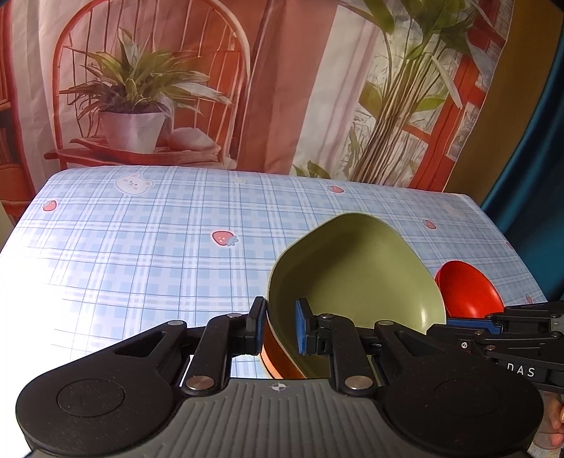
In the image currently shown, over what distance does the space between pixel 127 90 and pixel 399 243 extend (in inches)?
18.56

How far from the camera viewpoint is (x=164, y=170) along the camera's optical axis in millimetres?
387

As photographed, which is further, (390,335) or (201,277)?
(201,277)

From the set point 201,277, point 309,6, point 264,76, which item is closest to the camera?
point 201,277

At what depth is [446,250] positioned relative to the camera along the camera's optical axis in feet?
1.230

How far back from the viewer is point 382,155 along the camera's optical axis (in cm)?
52.8

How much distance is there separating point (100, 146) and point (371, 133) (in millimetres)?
541

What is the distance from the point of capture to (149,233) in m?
0.280

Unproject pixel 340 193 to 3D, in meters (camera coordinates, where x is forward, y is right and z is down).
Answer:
(0.430, 0.094, -0.058)

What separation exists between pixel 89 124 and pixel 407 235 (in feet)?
1.980

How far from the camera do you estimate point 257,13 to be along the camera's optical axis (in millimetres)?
317

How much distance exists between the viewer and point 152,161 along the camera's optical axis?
0.467 m

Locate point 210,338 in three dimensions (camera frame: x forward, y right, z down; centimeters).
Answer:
(8.0, -2.3, 3.5)

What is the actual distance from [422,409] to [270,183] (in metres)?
0.386

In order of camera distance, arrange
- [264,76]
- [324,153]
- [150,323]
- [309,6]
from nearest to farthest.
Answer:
[150,323] → [309,6] → [264,76] → [324,153]

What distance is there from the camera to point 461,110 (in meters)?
0.445

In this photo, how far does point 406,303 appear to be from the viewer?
0.205 meters

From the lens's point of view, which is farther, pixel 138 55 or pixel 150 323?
pixel 138 55

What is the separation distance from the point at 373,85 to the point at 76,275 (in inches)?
20.92

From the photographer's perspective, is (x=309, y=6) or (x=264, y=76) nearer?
(x=309, y=6)

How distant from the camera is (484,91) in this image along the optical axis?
40.2 cm

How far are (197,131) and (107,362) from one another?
0.467m

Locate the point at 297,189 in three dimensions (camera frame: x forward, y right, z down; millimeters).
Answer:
(411, 24, -60)
